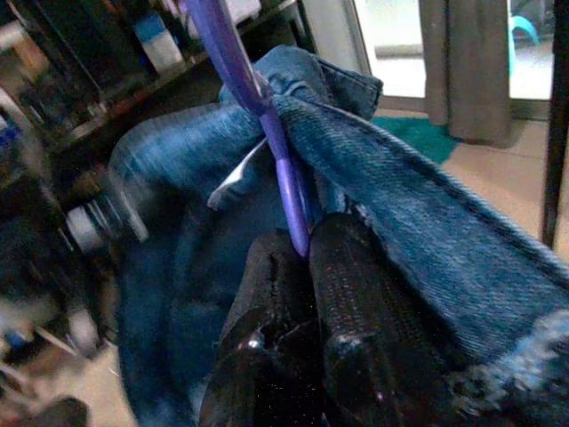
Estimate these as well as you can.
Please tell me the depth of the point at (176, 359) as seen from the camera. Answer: 5.2 in.
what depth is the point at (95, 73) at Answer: 41.0 in.
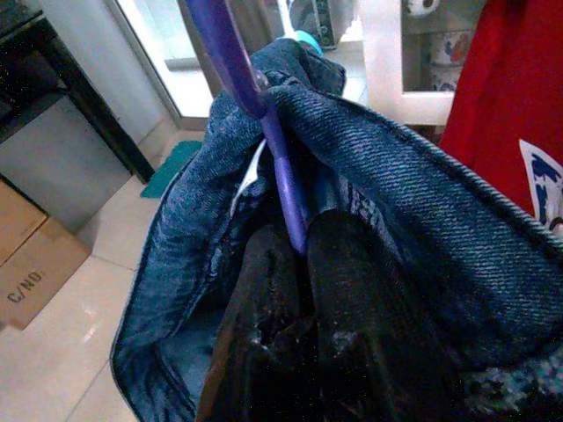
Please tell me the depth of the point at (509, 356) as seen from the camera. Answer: 2.8 in.
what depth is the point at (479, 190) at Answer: 2.7 in.
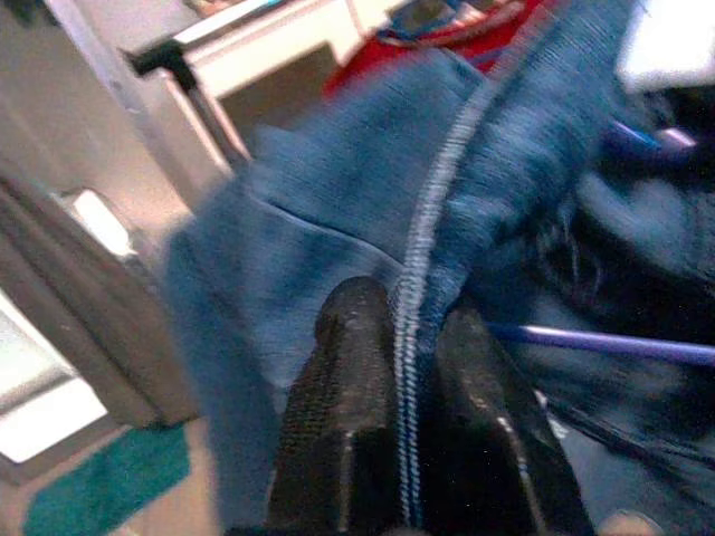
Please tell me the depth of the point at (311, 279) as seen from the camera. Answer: 4.4 in.
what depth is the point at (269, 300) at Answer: 4.5 in.
